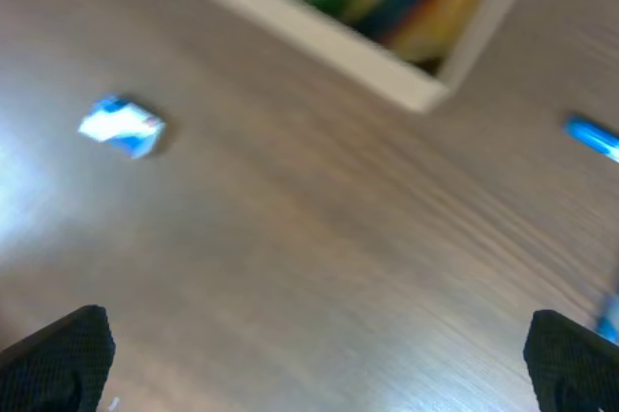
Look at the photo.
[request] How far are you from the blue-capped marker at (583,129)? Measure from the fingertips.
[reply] 31.4 centimeters
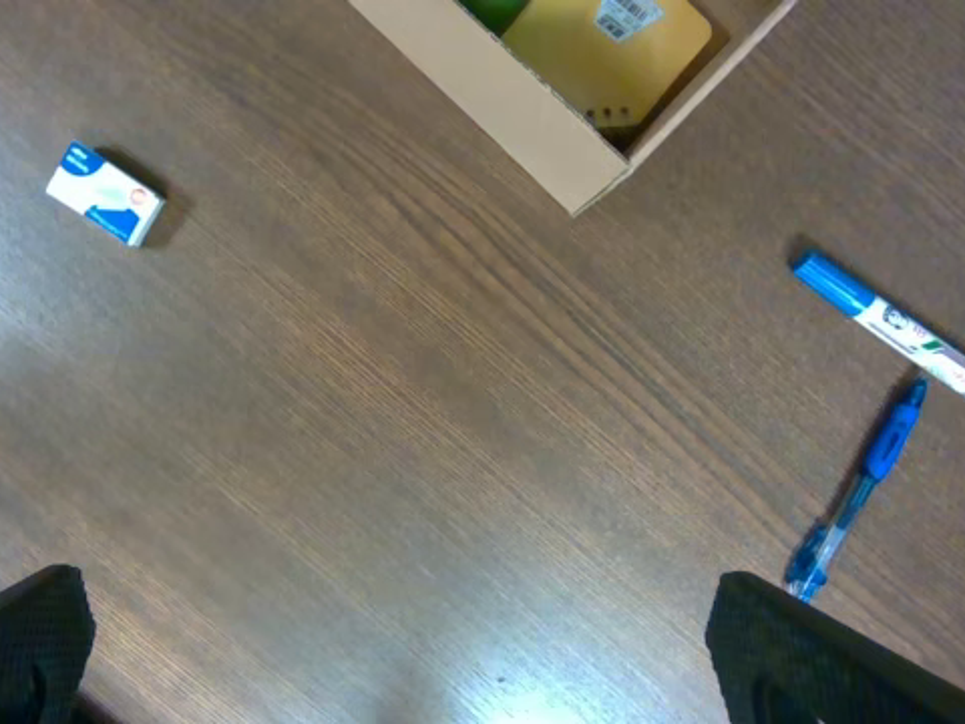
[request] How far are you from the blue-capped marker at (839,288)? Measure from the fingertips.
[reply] 31.9 centimeters
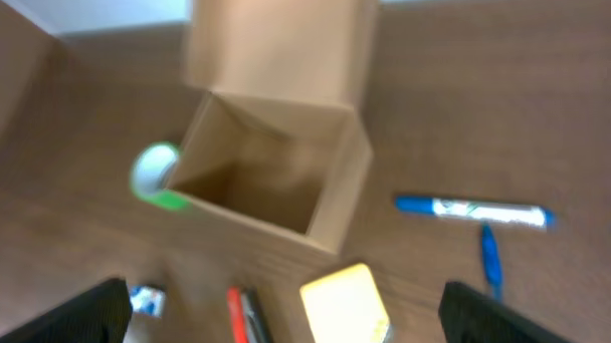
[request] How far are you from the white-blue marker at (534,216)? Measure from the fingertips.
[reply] 31.0 centimeters
